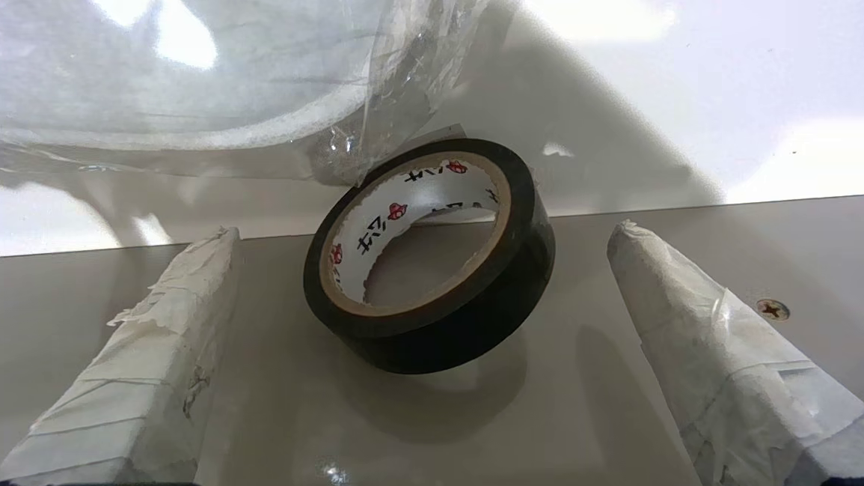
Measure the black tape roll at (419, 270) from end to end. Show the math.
Physical span ≈ 6.5 cm
Opposite edges: (341, 338), (530, 176)
Apparent span = √((530 - 341)² + (338 - 176)²) = 249 px
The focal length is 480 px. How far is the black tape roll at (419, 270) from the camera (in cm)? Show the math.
Depth = focal length · physical span / apparent span = 480 · 6.5 / 249 = 12.5 cm
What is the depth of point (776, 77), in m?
0.141
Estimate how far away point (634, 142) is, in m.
0.157
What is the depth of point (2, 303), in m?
0.175
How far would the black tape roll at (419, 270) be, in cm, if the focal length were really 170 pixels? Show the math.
Depth = focal length · physical span / apparent span = 170 · 6.5 / 249 = 4.4 cm
